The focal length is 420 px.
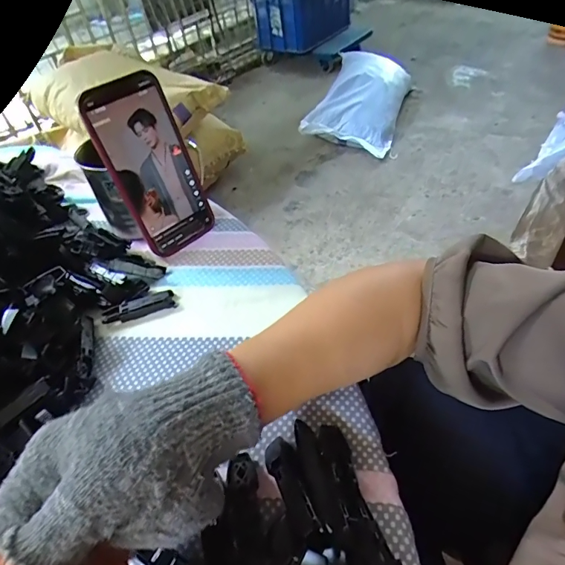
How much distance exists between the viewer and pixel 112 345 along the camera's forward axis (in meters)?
0.354

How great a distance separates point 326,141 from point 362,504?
2067 mm

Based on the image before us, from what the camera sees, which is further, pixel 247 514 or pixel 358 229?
pixel 358 229

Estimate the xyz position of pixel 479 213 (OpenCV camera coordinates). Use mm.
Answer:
(789, -275, 1661)

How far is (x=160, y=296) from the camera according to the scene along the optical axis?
1.222 ft

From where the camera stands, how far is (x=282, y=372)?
0.244m

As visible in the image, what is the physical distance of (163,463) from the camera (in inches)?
7.26

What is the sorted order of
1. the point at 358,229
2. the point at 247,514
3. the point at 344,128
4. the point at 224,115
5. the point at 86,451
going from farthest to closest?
the point at 224,115 > the point at 344,128 > the point at 358,229 > the point at 247,514 > the point at 86,451

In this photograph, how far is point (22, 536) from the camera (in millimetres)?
165

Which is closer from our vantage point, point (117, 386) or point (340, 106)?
point (117, 386)

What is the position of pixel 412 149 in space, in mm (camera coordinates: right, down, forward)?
(673, -689, 2145)

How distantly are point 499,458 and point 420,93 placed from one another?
8.363ft

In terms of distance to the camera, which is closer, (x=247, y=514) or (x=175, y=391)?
(x=175, y=391)

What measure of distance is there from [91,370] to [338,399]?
19.8cm

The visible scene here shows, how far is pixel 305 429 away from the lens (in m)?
0.272

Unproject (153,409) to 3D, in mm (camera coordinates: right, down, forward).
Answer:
(-60, 60, 194)

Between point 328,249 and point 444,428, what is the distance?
4.228 feet

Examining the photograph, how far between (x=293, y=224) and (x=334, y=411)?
1516mm

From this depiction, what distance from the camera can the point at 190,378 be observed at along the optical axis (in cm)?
21.5

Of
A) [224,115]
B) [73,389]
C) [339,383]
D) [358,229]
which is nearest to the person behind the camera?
[339,383]

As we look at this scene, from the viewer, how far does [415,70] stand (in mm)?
2349

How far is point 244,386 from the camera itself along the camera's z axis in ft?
0.707

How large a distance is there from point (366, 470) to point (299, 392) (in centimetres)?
6.6
